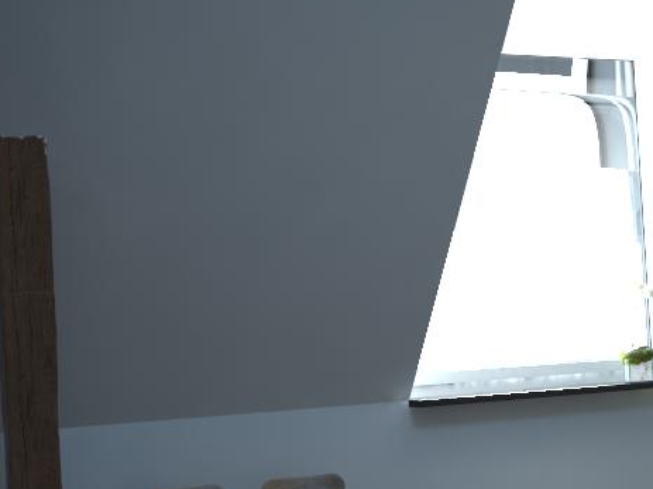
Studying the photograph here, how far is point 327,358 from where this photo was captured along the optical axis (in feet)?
15.9

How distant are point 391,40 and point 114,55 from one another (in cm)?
87

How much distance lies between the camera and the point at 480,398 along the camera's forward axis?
5075 millimetres

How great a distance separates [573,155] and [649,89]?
5.65 metres

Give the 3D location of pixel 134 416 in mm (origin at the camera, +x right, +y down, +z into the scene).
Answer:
(-707, 641, 4729)

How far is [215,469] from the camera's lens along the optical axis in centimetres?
482

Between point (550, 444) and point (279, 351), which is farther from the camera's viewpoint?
point (550, 444)

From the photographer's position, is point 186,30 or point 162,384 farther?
point 162,384

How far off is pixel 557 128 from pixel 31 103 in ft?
26.7

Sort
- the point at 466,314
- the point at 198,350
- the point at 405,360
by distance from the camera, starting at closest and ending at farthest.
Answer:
1. the point at 198,350
2. the point at 405,360
3. the point at 466,314

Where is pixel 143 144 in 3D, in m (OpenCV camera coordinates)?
(-0.57, -0.31, 4.08)

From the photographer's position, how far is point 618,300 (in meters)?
21.8

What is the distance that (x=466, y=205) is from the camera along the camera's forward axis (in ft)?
71.5

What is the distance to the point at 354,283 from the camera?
4.66 meters

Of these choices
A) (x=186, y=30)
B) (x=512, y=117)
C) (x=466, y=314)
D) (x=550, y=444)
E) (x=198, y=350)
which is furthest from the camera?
(x=466, y=314)

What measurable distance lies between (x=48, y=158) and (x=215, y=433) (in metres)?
1.35

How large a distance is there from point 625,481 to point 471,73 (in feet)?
7.02

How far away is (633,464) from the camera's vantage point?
541 cm

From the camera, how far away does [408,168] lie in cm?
442

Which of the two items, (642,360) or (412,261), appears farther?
(642,360)

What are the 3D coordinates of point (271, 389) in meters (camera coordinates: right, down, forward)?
(-0.21, 0.56, 4.85)

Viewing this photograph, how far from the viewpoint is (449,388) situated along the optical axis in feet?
17.6

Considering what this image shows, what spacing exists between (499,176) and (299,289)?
17.6 m
